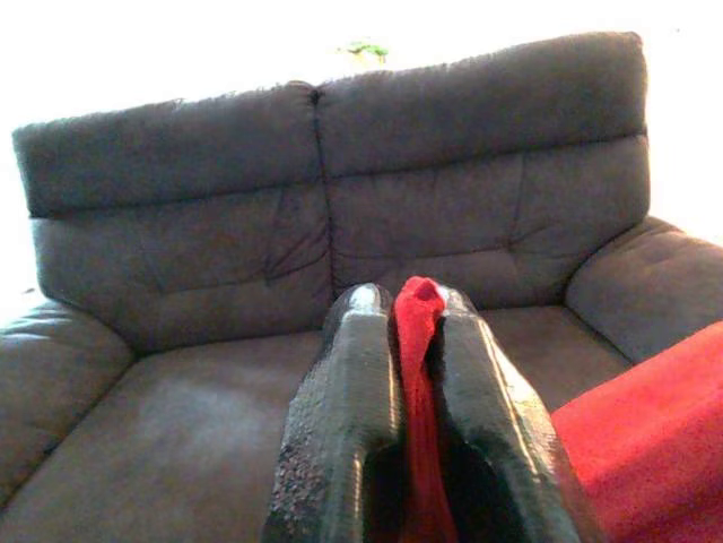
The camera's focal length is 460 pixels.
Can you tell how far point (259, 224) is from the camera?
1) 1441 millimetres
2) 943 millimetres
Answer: 2
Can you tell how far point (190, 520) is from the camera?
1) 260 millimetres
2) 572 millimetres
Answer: 2
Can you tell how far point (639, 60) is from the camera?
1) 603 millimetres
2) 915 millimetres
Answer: 2
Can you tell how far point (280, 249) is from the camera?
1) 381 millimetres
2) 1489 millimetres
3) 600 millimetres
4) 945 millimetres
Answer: 4
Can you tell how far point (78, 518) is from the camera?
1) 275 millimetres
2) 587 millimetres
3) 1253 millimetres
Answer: 2
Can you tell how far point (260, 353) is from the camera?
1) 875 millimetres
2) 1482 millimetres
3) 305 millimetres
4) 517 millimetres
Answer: 1
